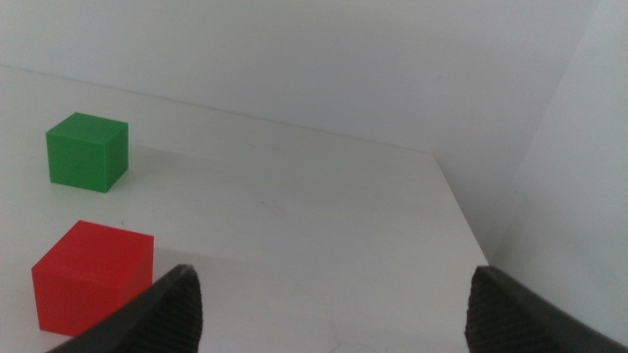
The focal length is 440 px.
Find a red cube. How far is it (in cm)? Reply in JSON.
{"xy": [93, 273], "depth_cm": 26.3}
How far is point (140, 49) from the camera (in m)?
0.595
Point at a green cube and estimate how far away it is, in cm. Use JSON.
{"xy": [86, 150], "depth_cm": 40.2}
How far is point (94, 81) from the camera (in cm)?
61.6
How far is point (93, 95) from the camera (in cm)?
56.2
